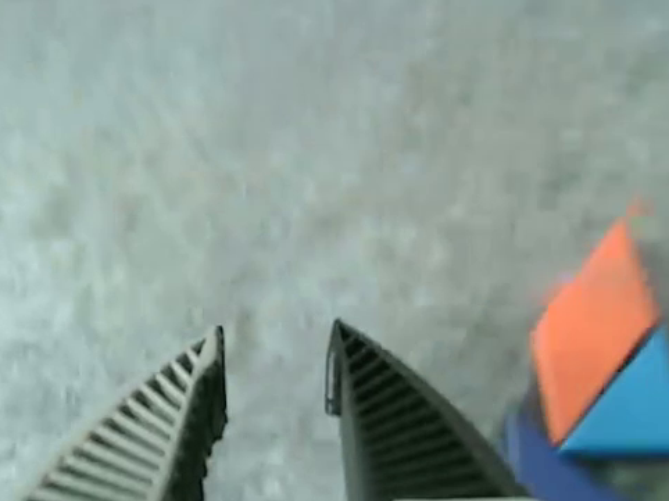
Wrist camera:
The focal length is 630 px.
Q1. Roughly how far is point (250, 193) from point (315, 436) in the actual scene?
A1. About 110 mm

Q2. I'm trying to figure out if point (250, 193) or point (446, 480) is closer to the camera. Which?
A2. Point (446, 480)

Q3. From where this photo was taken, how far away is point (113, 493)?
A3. About 82 mm

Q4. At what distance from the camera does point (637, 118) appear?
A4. About 233 mm

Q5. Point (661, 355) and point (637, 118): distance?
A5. About 92 mm

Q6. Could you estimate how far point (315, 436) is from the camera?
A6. About 211 mm

